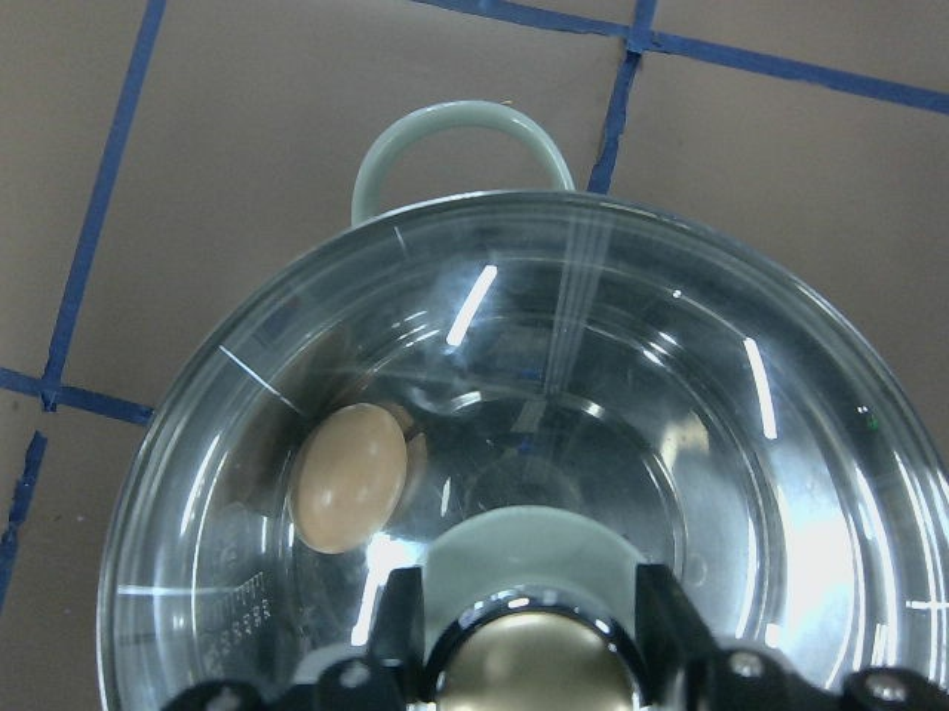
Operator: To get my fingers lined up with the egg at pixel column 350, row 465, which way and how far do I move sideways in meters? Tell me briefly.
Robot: 0.059 m left, approximately.
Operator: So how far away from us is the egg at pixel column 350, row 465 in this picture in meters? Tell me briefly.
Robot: About 0.252 m from the camera.
